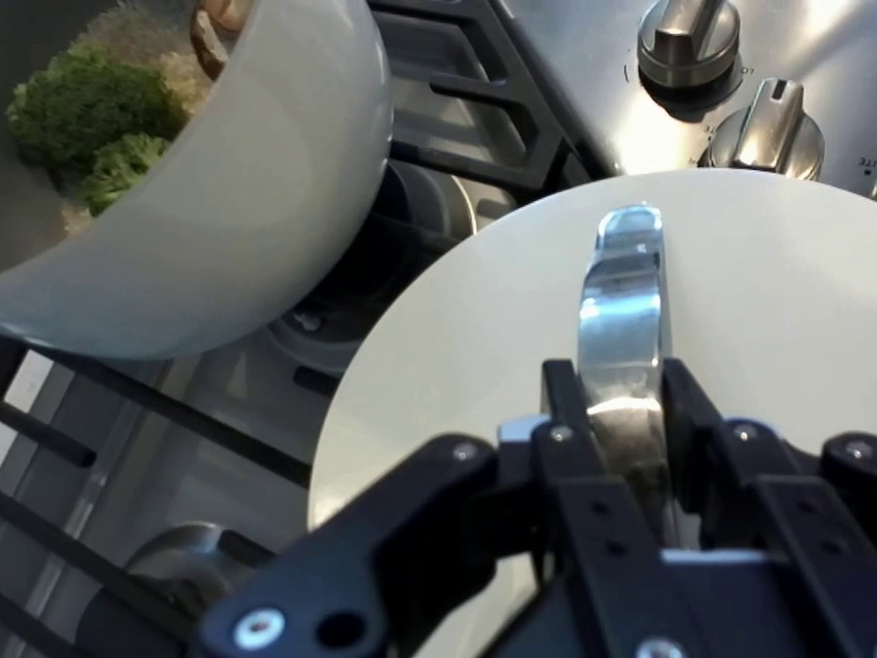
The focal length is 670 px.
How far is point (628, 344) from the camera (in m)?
0.15
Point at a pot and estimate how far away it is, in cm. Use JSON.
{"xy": [214, 245], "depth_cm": 20.5}
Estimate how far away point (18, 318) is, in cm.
19.8
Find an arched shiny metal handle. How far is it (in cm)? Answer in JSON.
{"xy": [636, 446], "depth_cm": 14.4}
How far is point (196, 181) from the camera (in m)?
0.19
